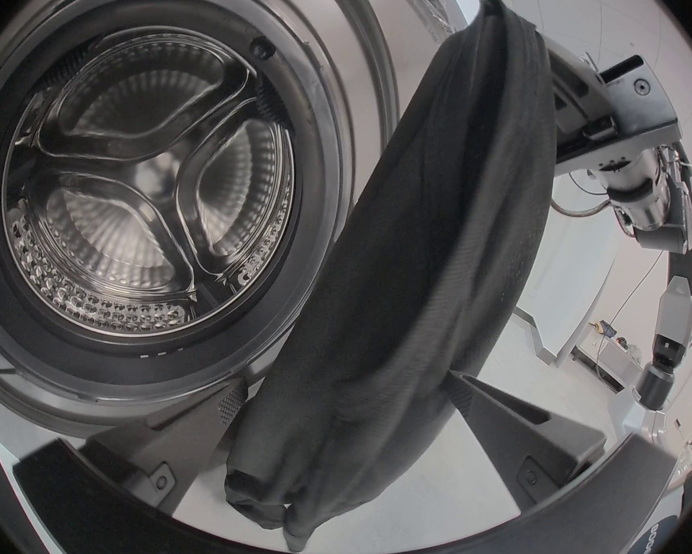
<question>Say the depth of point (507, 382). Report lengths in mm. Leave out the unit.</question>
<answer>843</answer>
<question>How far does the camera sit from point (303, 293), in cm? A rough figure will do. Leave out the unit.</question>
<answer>22</answer>
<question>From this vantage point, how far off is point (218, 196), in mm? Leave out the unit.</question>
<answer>359</answer>
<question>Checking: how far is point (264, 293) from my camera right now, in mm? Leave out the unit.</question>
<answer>245</answer>
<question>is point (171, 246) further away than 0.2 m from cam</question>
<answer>Yes</answer>
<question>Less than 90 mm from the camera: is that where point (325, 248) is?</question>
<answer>No</answer>
